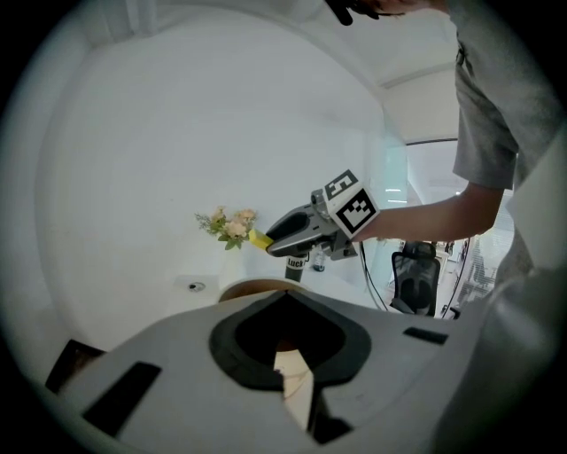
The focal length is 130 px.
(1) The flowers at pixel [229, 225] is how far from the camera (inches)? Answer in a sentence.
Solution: Relative to the camera, the flowers at pixel [229, 225] sits at a depth of 15.3 in.
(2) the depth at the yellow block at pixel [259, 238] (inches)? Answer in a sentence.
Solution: The yellow block at pixel [259, 238] lies at roughly 9.1 in from the camera.
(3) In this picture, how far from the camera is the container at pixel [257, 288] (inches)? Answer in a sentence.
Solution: The container at pixel [257, 288] has a depth from the camera of 10.4 in.
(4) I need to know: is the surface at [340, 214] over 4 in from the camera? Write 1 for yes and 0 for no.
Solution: 1
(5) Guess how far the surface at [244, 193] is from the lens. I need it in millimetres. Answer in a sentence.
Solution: The estimated depth of the surface at [244, 193] from the camera is 545 mm.
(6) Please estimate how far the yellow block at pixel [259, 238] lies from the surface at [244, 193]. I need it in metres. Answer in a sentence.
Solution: Measured in 3D, the distance from the yellow block at pixel [259, 238] to the surface at [244, 193] is 0.374 m.
